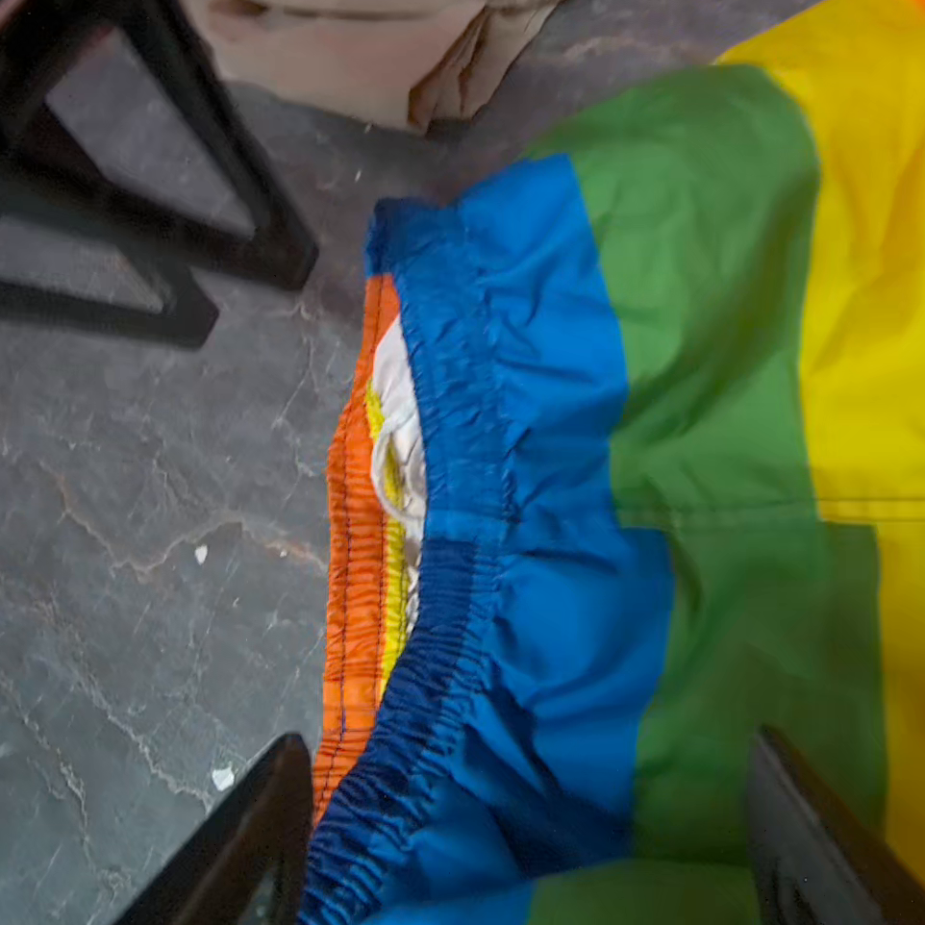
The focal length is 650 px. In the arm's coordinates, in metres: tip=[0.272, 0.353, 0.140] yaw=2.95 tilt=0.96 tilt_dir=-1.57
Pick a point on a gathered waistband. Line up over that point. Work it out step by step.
Gathered waistband: pixel (368, 482)
Spot straight below the gripper: (614, 759)
Gap right in the image ~ -0.085 m
Gap up in the image ~ 0.087 m
Image right, in the arm's axes = (cos(yaw), sin(yaw)) = (cos(2.95), sin(2.95)) = (-0.982, 0.190)
Image up, in the arm's axes = (-sin(yaw), cos(yaw)) = (-0.190, -0.982)
Move = gap right * image right + gap up * image up = -0.085 * (-0.982, 0.190) + 0.087 * (-0.190, -0.982) = (0.067, -0.102) m
Target = tip + move = (0.272, 0.353) + (0.067, -0.102) = (0.339, 0.251) m
Distance to move = sqrt(0.067**2 + (-0.102)**2) = 0.122 m
Already lined up (within 0.02 m)? 0.122 >= 0.02, so no
